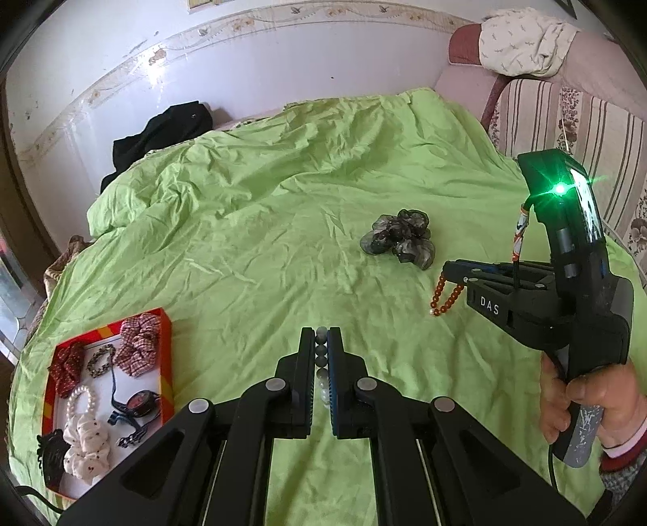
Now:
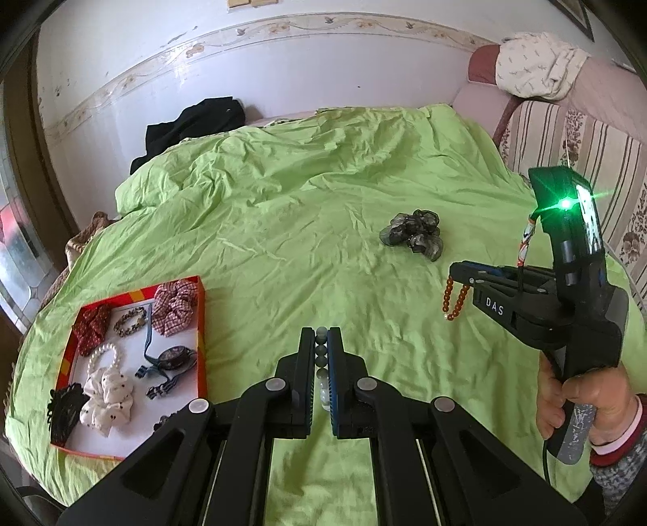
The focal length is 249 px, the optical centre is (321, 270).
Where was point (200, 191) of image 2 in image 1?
[166, 207]
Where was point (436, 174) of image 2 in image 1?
[422, 165]
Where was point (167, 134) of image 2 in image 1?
[132, 148]
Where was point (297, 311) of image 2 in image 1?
[266, 346]
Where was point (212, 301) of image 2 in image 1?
[178, 335]
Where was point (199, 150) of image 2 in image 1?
[164, 162]
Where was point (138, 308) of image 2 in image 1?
[107, 346]
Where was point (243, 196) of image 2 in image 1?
[211, 207]
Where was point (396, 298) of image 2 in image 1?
[382, 322]
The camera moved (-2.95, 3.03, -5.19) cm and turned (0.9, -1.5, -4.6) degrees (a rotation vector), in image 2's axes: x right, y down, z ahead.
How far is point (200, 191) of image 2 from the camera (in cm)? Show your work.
In image 1: (166, 207)
Lens distortion: too large to triangulate
Depth by eye ≈ 52.9 cm
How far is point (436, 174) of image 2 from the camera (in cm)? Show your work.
In image 1: (422, 165)
Lens distortion: too large to triangulate
Depth by eye ≈ 51.5 cm
